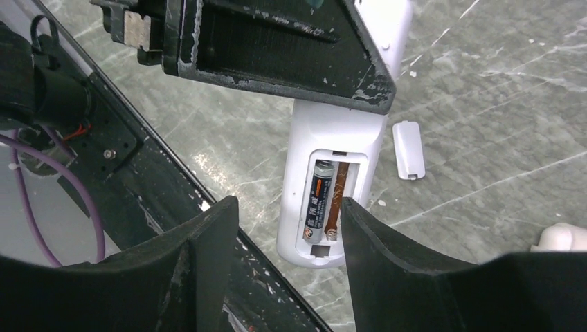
Q: The battery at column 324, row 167 sideways from the fingers: how far in centimeters? Roughly is fine.
A: right: 2 cm
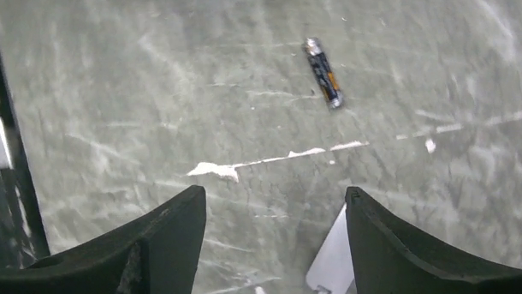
Q: The battery sideways from the fingers: how far in centimeters? Roughly is fine.
A: right: 2 cm
